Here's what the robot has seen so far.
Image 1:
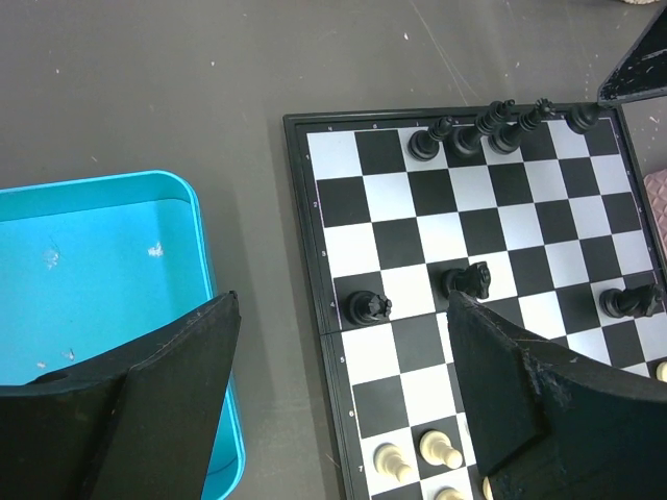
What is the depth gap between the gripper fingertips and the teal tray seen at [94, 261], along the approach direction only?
8.1 cm
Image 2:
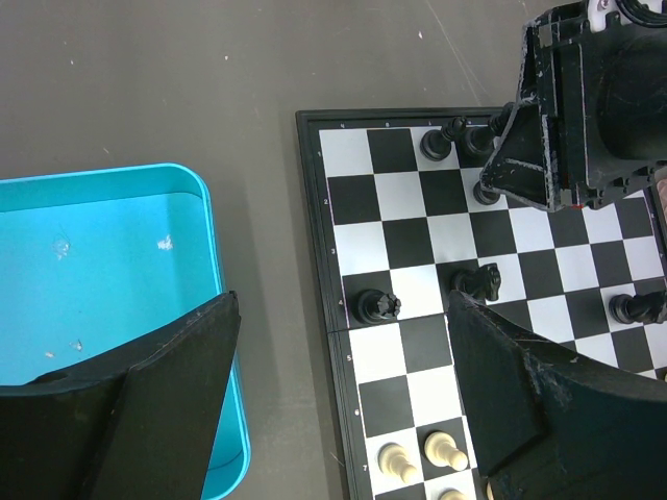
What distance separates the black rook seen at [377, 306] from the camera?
26.3 cm
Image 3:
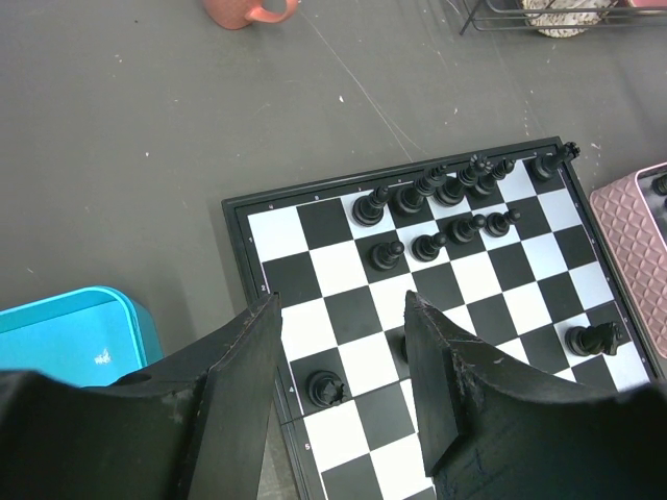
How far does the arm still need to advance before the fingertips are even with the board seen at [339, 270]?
9.9 cm
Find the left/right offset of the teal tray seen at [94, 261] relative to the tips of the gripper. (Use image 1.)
16.1 cm left
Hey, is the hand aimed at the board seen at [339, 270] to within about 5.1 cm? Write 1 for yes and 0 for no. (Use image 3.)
0
